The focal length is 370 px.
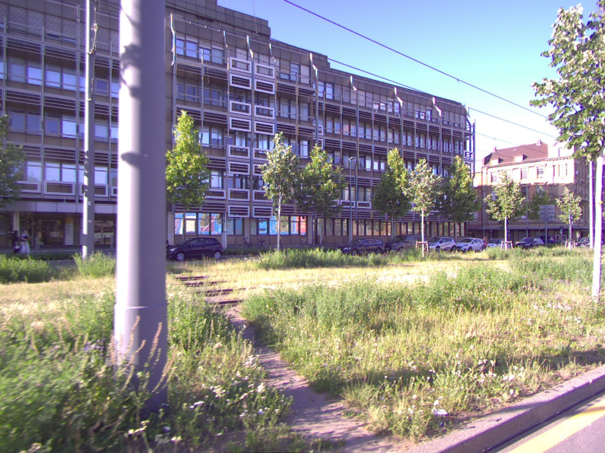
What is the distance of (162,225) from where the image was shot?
8.91 ft

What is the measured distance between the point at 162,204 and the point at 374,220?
48.4m

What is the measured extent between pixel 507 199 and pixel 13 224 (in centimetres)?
3652

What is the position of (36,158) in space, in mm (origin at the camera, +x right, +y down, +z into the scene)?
(-22386, -5512, 30238)

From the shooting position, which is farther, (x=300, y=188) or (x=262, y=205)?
(x=262, y=205)

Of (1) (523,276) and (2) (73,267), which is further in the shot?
(2) (73,267)

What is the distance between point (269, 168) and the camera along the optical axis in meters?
16.8

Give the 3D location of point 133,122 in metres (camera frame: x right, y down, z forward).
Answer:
(-1.22, -0.72, 2.63)

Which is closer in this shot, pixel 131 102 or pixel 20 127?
pixel 131 102

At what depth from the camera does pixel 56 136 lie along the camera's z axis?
3076cm

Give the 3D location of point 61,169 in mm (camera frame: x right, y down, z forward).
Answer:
(-20859, -4759, 31215)

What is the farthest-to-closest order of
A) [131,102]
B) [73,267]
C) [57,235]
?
1. [57,235]
2. [73,267]
3. [131,102]

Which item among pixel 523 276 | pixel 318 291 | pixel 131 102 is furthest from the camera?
pixel 523 276

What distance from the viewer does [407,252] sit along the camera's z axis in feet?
64.8

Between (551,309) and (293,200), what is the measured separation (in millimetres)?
33354

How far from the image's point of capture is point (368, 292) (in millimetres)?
6561

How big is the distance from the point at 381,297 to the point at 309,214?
3473cm

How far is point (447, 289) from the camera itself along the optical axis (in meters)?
7.47

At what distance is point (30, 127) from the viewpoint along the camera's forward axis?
2909 centimetres

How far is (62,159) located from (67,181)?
6.10 feet

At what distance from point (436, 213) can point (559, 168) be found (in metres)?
37.7

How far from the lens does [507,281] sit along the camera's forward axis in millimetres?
8697

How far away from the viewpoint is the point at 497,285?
8.38 m
